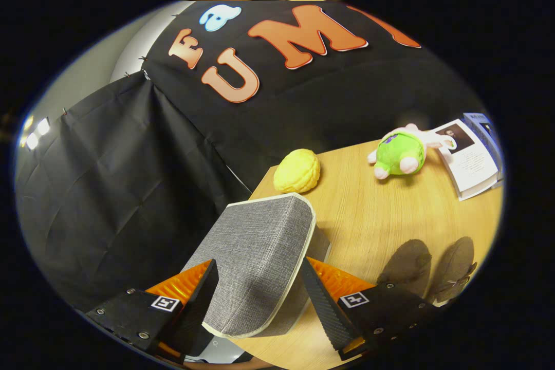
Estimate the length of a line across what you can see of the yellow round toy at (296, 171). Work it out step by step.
True span ≈ 14.5 cm
Endpoints: (274, 171), (320, 171)
Span in pixels = 320 - 274 = 46 px
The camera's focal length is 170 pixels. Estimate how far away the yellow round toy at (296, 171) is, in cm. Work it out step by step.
Distance = focal length * true span / span in pixels = 170 * 14.5 / 46 = 53.6 cm
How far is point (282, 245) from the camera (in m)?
0.21
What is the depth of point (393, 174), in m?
0.33
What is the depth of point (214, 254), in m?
0.27
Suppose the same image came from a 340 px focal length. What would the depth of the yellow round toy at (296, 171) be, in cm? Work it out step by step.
Distance = focal length * true span / span in pixels = 340 * 14.5 / 46 = 107.2 cm
